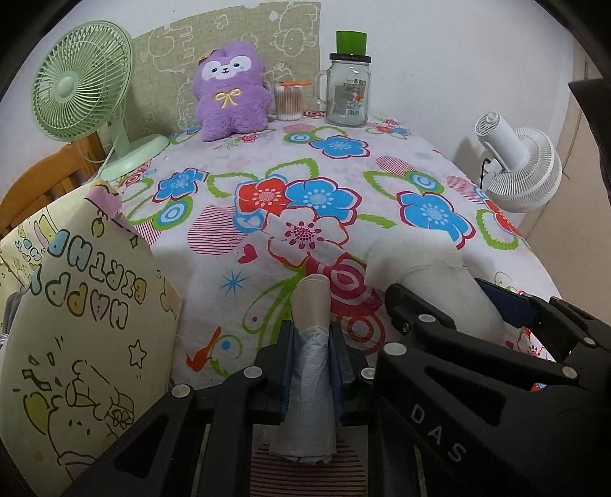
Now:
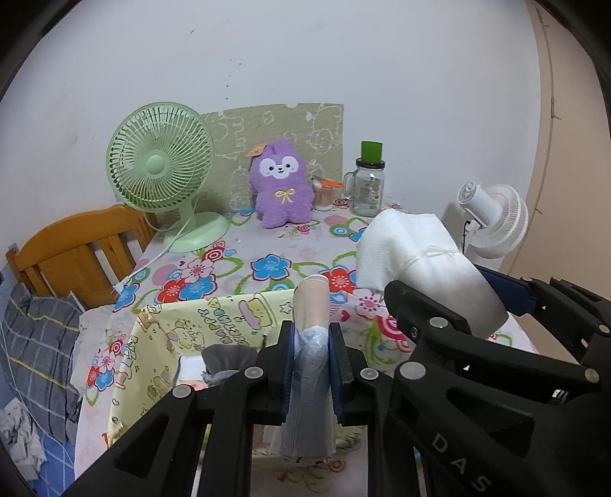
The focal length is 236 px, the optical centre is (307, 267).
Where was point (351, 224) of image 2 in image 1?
[319, 132]
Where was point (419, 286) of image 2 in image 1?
moved
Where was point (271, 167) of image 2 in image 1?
[215, 69]
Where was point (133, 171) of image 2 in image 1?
[50, 101]
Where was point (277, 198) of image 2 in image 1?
[217, 102]
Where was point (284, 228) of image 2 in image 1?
[226, 139]
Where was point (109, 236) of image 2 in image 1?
[62, 179]
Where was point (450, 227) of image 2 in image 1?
[465, 166]
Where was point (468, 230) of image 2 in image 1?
[487, 171]
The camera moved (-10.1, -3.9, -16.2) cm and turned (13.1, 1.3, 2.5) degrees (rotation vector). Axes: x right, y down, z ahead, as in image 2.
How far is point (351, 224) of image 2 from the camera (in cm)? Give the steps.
Same point in image 1: (319, 132)
Lens distortion: too large to triangulate
Estimated depth ≈ 54.3 cm
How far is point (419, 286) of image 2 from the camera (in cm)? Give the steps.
Same point in image 1: it moved, so can't triangulate
Estimated depth ≈ 10.2 cm
